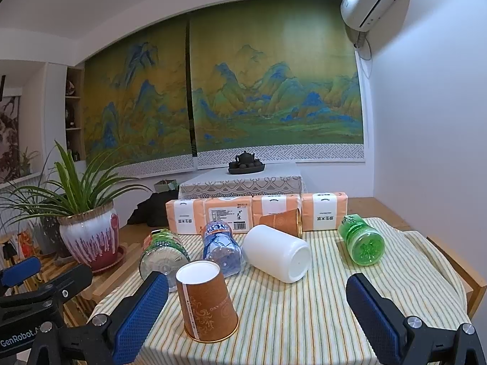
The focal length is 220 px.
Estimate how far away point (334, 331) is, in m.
0.23
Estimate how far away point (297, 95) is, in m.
1.62
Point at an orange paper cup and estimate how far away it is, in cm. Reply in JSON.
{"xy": [207, 307], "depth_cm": 21.9}
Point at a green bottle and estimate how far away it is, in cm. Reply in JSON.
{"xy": [360, 240], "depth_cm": 33.7}
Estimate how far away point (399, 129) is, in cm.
117.7
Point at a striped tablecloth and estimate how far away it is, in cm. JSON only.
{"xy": [291, 338], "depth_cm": 22.7}
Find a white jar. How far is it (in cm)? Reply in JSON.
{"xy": [276, 252], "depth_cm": 31.8}
